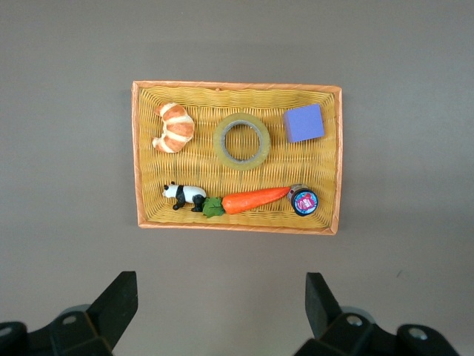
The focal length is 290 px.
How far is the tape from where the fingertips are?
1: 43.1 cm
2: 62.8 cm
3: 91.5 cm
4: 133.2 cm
1
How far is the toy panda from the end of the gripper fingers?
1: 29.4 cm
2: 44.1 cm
2
